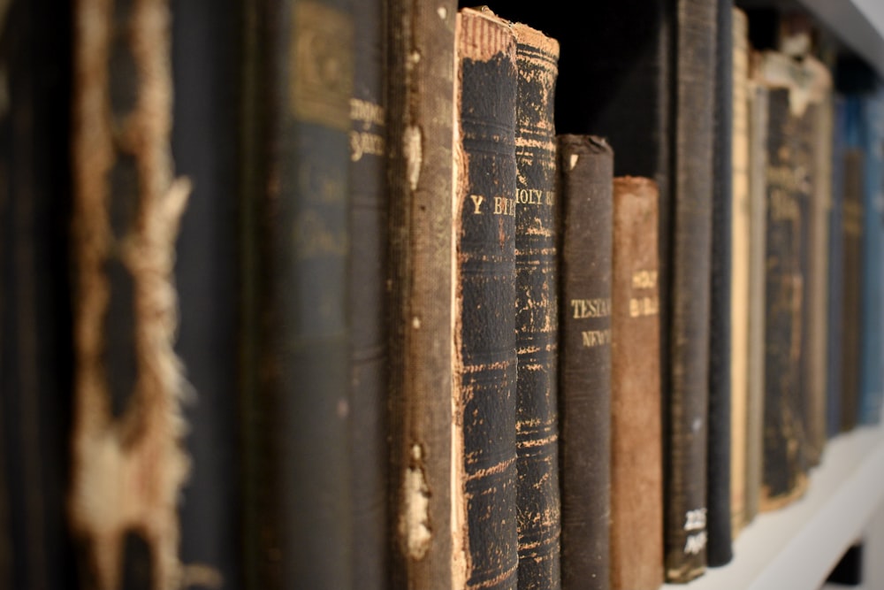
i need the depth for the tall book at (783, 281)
About 52.8 cm.

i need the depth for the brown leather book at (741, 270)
About 50.1 cm.

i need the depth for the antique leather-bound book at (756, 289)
About 51.2 cm.

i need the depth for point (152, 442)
About 30.8 cm.

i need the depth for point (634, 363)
About 43.8 cm.

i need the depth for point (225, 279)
About 31.7 cm.

